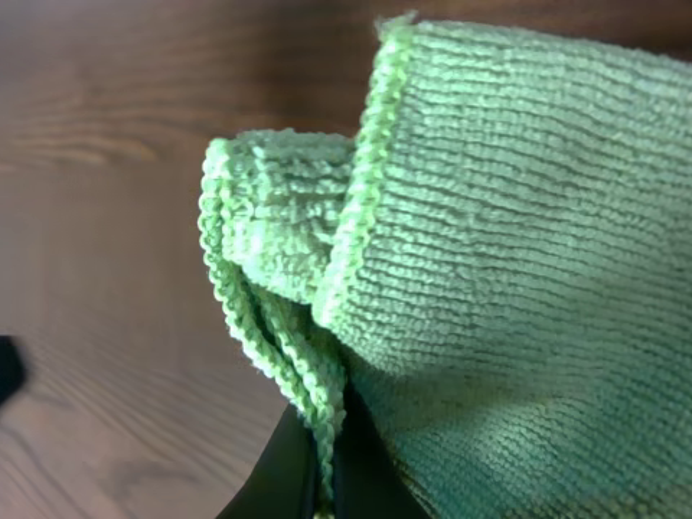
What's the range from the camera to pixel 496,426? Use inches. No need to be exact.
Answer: 3
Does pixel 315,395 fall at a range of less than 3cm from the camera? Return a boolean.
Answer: False
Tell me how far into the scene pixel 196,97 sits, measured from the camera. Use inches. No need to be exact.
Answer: 10
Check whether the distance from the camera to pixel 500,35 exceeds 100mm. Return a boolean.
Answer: False
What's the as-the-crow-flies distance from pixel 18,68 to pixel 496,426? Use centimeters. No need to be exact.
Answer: 51
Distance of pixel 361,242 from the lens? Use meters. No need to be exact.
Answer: 0.06
